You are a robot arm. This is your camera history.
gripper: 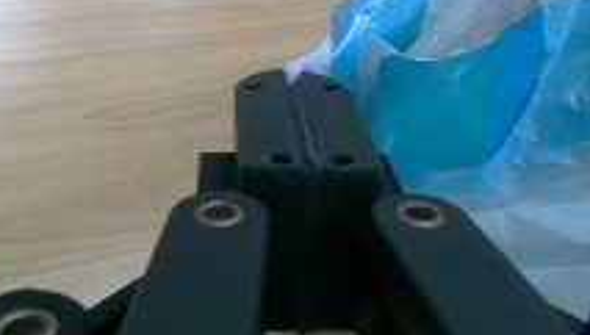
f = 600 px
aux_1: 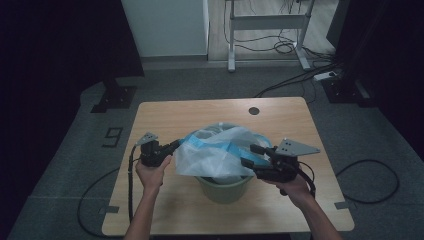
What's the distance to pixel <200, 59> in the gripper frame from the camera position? 37.5 cm
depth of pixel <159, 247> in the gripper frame 7.0 cm
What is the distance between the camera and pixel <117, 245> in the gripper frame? 25.9 cm
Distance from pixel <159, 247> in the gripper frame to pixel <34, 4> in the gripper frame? 32.5 cm
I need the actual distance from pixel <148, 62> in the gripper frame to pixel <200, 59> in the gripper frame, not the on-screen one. 3.7 cm
